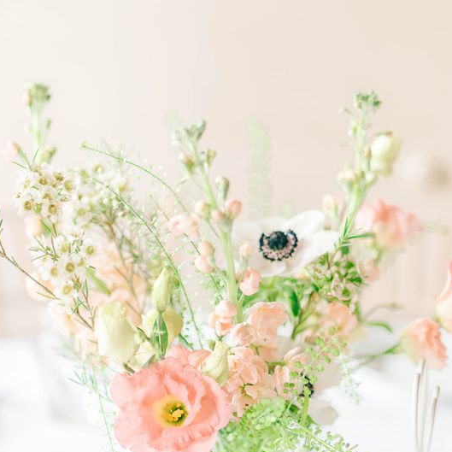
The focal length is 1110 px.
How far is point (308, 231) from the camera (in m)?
0.80
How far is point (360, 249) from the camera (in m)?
0.89
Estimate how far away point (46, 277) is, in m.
0.73
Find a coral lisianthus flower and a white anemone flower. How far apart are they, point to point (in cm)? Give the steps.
Coral lisianthus flower: at (169, 411), depth ≈ 72.4 cm
White anemone flower: at (286, 242), depth ≈ 79.1 cm
Difference across the image ≈ 13.9 cm
Depth difference = 79.1 - 72.4 = 6.7 cm
Distance = sqrt(difference across the image^2 + depth difference^2) = sqrt(13.9^2 + 6.7^2) = 15.4 cm
